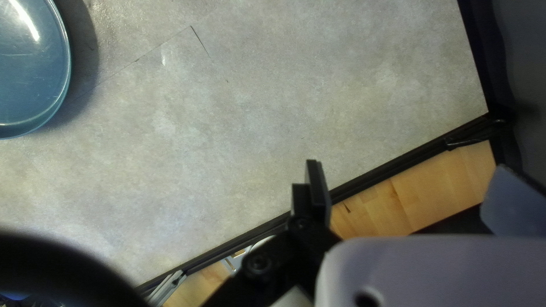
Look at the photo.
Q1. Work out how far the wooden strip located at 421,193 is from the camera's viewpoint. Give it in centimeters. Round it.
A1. About 48 cm

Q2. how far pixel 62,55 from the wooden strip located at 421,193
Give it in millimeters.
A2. About 547 mm

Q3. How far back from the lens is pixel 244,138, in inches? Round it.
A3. About 17 in

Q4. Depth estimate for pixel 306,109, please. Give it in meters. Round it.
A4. About 0.42 m

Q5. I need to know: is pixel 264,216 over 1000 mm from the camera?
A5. No

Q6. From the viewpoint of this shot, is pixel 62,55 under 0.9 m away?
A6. Yes

